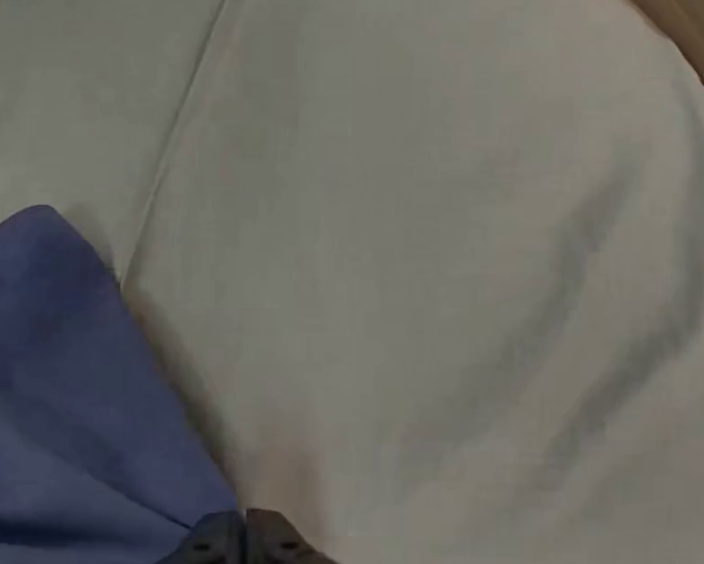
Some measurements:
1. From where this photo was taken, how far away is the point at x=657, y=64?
30.8 centimetres
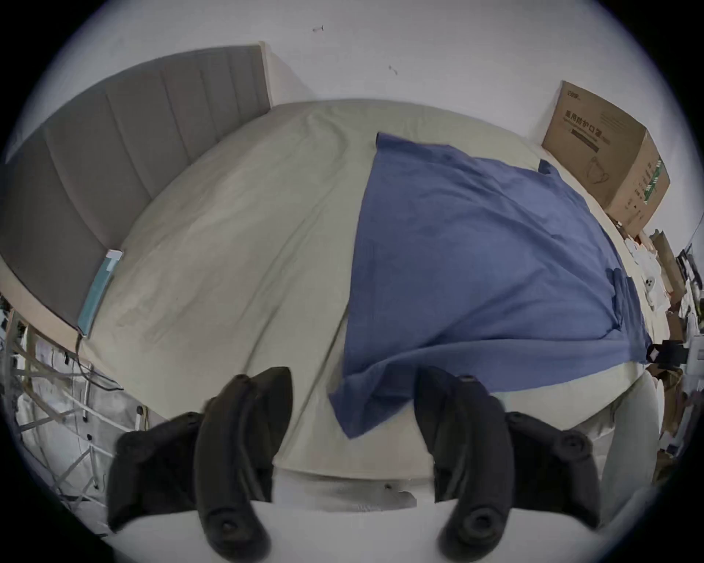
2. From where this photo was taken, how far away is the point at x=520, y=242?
19.9 centimetres
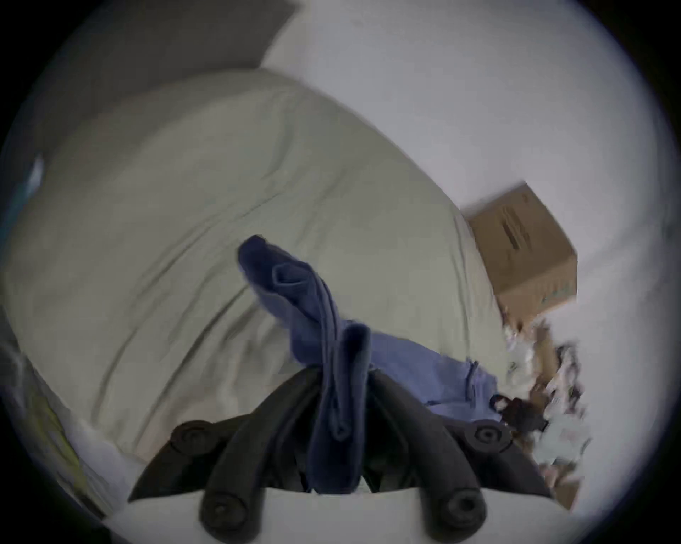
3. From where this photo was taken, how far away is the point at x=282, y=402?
6.3 centimetres
